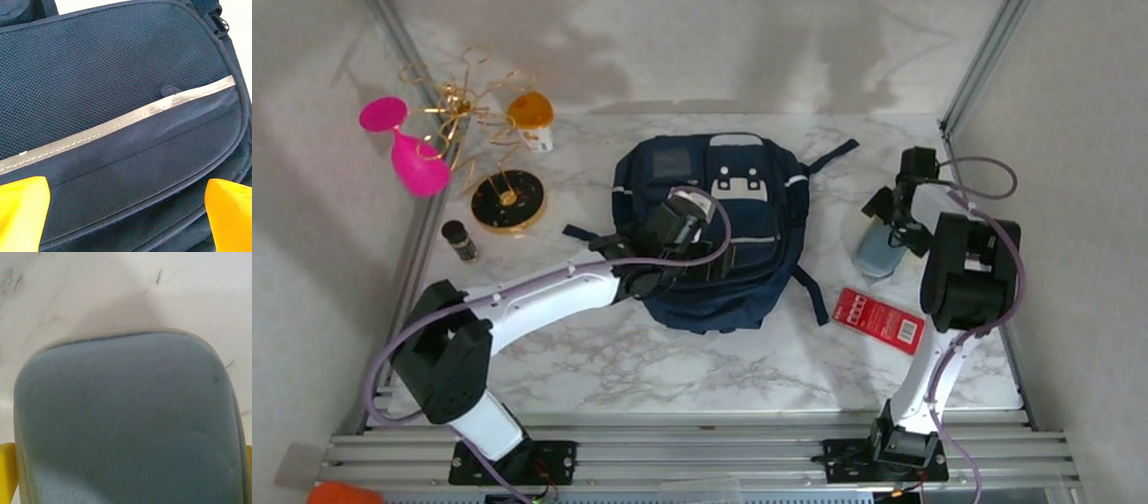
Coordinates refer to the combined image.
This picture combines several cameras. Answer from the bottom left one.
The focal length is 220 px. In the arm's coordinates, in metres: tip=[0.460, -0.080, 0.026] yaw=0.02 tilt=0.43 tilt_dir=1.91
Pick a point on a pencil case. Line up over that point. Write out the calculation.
Pencil case: at (130, 419)
Where the gripper would land: (131, 456)
Error right in the image ≈ 0.001 m
Error up in the image ≈ 0.019 m
Image right, in the arm's axes = (cos(yaw), sin(yaw)) = (cos(0.02), sin(0.02)) = (1.000, 0.020)
Image up, in the arm's axes = (-sin(yaw), cos(yaw)) = (-0.020, 1.000)
Move = error right · image right + error up · image up = 0.001 · (1.000, 0.020) + 0.019 · (-0.020, 1.000) = (0.001, 0.019) m
New position = tip + move = (0.460, -0.080) + (0.001, 0.019) = (0.461, -0.061) m
Distance to move = √(0.001² + 0.019²) = 0.019 m
Lined up before the move (within 0.02 m)? 0.019 < 0.02, so yes
